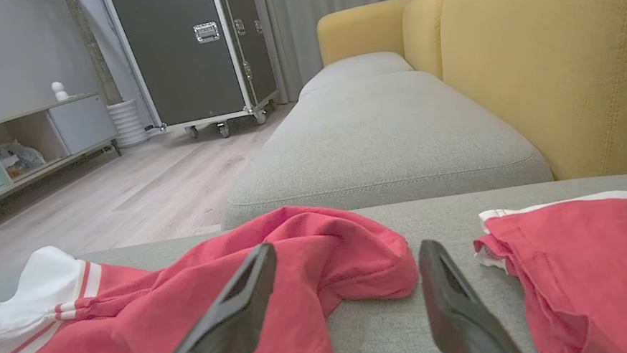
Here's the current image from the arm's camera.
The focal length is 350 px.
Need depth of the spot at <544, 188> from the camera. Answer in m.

0.372 metres or so.

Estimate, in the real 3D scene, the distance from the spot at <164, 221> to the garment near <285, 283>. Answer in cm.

I get 143.1 centimetres.

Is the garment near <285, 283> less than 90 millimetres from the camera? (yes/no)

no

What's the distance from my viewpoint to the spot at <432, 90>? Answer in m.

Estimated at 0.984 metres.

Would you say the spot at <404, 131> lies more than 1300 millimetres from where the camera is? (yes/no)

no

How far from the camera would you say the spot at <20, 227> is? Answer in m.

That's 1.830 metres.

